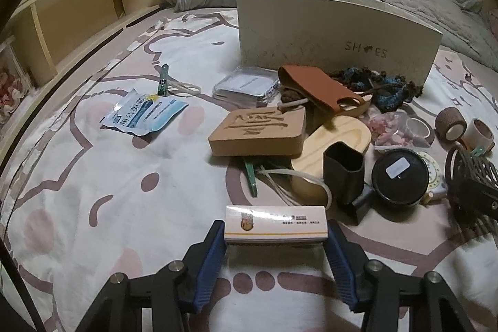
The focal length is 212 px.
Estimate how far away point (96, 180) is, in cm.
14.3
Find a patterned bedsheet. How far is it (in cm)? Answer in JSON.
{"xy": [104, 194], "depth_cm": 13.5}
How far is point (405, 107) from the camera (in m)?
0.234
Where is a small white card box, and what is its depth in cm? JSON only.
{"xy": [275, 223], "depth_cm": 10.7}
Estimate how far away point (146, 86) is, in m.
0.240
